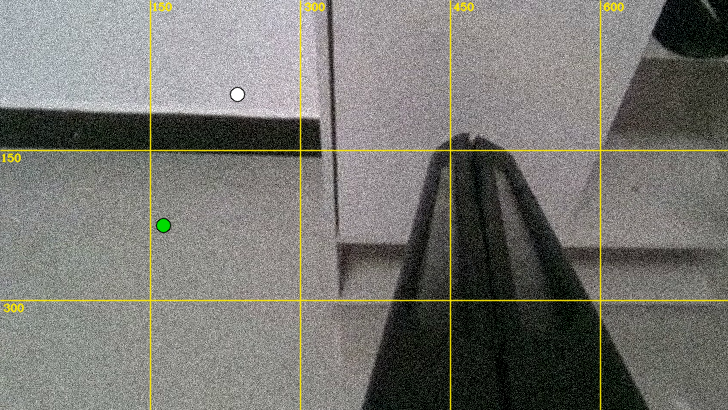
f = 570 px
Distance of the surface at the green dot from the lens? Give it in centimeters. 82.9 cm
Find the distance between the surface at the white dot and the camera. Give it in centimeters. 83.9 cm
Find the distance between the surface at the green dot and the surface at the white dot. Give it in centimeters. 21.4 cm
